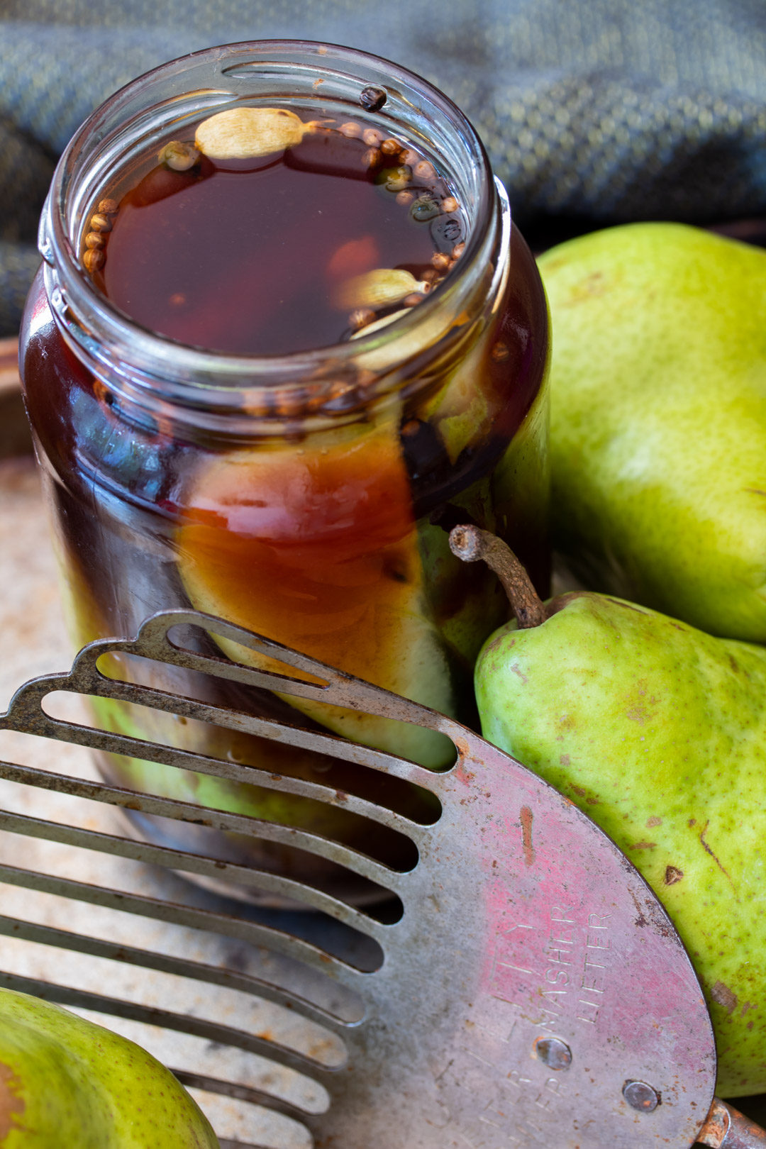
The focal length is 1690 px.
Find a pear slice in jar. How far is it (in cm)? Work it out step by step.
Pixel: (324, 571)
Opposite edges: (237, 450), (452, 757)
Size in pixels = √((452 - 237)² + (757 - 450)²) = 375 px
Physical size ≈ 5.7 cm
Distance = focal length · physical size / size in pixels = 1690 · 5.7 / 375 = 25.7 cm
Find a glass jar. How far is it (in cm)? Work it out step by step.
Pixel: (291, 461)
Opposite edges: (274, 42), (308, 880)
Size in pixels = √((308 - 274)² + (880 - 42)²) = 839 px
Physical size ≈ 13.0 cm
Distance = focal length · physical size / size in pixels = 1690 · 13.0 / 839 = 26.2 cm
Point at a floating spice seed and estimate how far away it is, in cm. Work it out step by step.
Pixel: (250, 132)
Opposite edges: (194, 139), (318, 124)
Size in pixels = √((318 - 194)² + (139 - 124)²) = 125 px
Physical size ≈ 2.1 cm
Distance = focal length · physical size / size in pixels = 1690 · 2.1 / 125 = 28.4 cm
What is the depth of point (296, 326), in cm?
25.6
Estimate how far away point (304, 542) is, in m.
0.252
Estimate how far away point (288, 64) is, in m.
0.289
